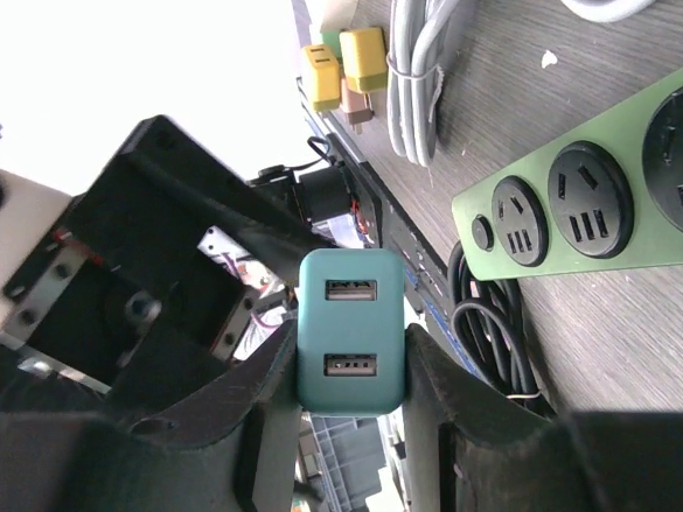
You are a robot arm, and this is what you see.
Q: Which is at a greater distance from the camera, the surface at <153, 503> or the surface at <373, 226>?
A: surface at <373, 226>
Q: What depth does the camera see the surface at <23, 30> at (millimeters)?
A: 703
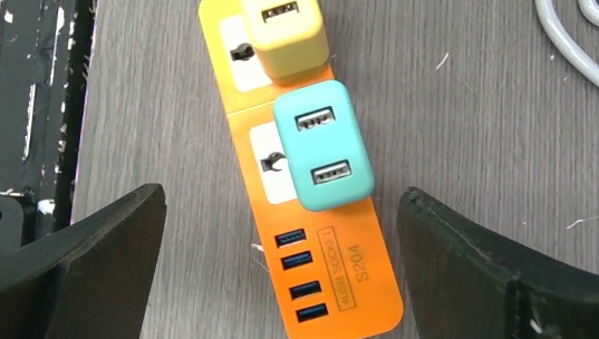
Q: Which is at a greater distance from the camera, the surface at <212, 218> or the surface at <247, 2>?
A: surface at <212, 218>
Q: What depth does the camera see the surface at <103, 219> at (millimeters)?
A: 113
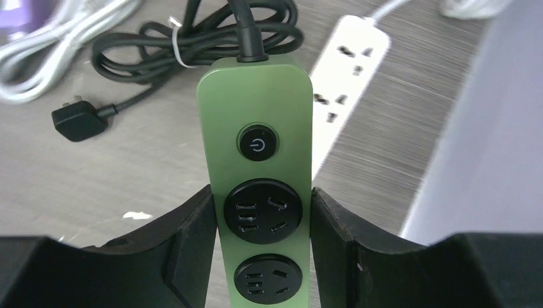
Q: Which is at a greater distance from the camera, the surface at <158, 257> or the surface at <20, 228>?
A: surface at <20, 228>
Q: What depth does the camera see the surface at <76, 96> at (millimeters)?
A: 280
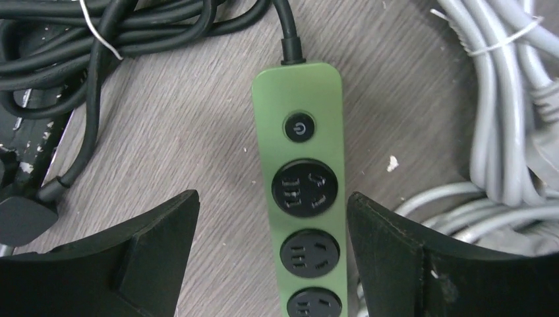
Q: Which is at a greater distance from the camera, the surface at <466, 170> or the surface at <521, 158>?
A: surface at <466, 170>
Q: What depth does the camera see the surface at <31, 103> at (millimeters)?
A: 183
